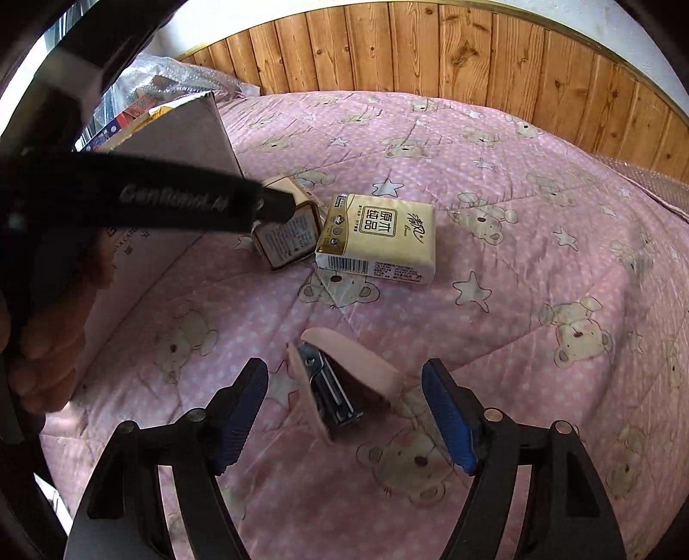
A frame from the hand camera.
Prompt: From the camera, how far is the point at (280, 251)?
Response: About 17.2 centimetres.

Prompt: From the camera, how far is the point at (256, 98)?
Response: About 51.9 centimetres.

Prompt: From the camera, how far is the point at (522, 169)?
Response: About 23.9 centimetres.

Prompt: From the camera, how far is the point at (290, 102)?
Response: About 43.6 centimetres.

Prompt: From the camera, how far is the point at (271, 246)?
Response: About 16.5 centimetres.

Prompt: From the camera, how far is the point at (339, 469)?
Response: About 11.2 centimetres.

